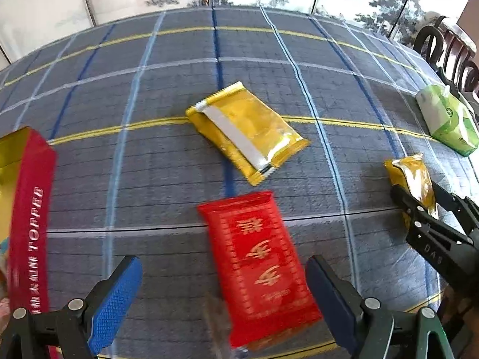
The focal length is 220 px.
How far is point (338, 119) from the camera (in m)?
0.22
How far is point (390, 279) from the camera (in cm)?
15.6
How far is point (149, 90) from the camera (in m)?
0.23
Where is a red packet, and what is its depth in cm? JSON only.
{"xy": [268, 297], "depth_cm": 12.5}
